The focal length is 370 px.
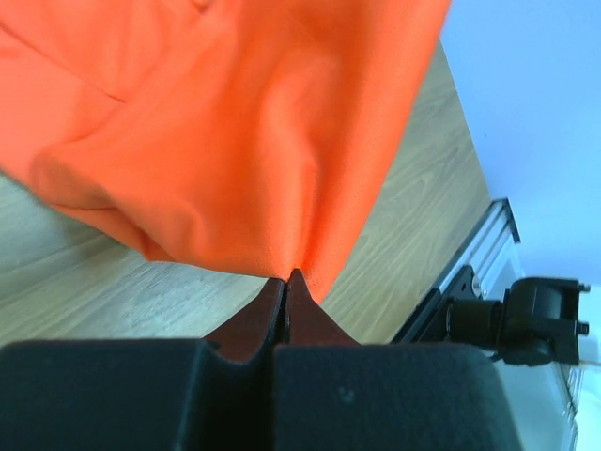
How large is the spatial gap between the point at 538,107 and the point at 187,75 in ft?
1.83

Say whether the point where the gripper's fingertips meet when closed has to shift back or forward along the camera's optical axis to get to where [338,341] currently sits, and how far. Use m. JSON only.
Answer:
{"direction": "back", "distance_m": 0.071}

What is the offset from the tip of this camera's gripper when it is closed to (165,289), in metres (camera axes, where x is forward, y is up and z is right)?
(0.089, -0.020, -0.083)

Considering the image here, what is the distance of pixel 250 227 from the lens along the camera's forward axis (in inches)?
5.80

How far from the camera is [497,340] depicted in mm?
403

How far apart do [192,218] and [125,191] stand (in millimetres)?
45

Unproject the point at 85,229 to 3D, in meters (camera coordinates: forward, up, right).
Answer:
(0.210, 0.000, -0.125)

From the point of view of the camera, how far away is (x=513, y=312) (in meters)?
0.39

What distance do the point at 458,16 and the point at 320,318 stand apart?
638 mm

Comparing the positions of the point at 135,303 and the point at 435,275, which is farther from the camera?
the point at 435,275

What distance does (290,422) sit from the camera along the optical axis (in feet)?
0.09

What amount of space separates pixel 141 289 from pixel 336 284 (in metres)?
0.18

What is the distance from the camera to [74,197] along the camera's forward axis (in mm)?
191

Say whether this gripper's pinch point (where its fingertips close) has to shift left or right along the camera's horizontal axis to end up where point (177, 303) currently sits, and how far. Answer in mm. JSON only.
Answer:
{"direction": "left", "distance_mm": 77}

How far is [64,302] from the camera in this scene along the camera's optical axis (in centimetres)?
19.9

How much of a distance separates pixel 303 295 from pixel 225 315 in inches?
6.64

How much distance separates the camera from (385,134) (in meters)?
0.15

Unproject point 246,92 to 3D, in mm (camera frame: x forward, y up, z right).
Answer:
(218, 82, -34)

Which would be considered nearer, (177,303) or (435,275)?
(177,303)

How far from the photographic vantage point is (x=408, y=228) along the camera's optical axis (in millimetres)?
444

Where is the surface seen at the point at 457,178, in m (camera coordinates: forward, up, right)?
(0.556, 0.079, 0.235)

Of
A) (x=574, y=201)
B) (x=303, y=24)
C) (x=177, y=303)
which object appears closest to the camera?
(x=303, y=24)

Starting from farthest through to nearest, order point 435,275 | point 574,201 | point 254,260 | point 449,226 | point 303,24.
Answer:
point 574,201
point 449,226
point 435,275
point 303,24
point 254,260

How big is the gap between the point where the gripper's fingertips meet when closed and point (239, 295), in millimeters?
135

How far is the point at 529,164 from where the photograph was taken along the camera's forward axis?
0.61 m

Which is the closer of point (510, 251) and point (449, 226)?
point (449, 226)

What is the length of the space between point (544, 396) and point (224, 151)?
2.621 ft
